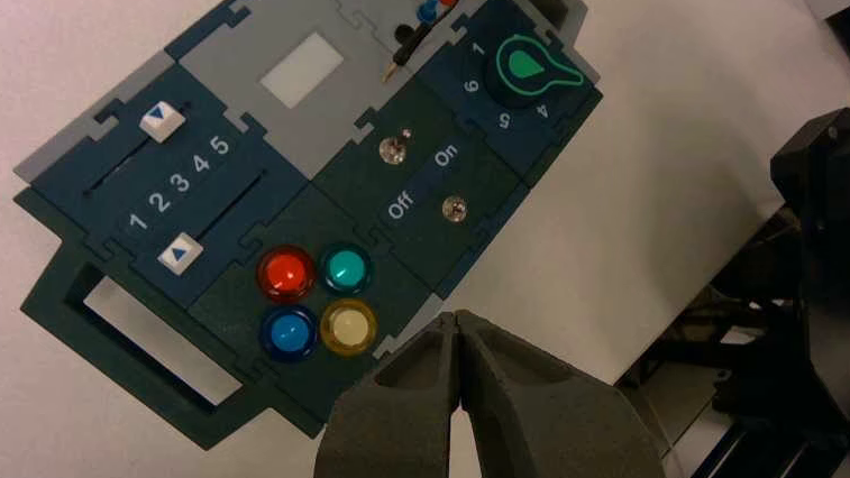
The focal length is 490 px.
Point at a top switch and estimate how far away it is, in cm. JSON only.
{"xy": [161, 120], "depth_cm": 25.3}
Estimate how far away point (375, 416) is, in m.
0.079
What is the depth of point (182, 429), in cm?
25.1
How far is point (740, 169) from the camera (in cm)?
51.3
